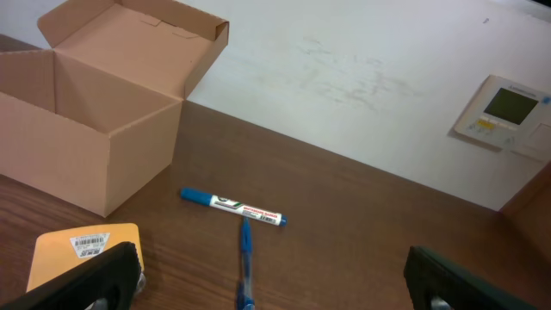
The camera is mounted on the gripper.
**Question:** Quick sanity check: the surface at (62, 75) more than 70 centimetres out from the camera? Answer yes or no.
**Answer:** No.

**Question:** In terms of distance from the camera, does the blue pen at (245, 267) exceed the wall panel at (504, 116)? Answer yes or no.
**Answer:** No.

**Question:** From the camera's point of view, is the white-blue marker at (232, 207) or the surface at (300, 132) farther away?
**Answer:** The surface at (300, 132).

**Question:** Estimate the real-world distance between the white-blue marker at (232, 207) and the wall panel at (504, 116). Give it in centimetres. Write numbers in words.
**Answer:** Fifty-eight centimetres.

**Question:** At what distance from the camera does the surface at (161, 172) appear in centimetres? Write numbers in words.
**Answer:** Thirty-eight centimetres.

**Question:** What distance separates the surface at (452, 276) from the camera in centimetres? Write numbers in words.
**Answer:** Seven centimetres.

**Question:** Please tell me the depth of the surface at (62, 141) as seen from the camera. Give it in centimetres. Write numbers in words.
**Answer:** Twenty-six centimetres.

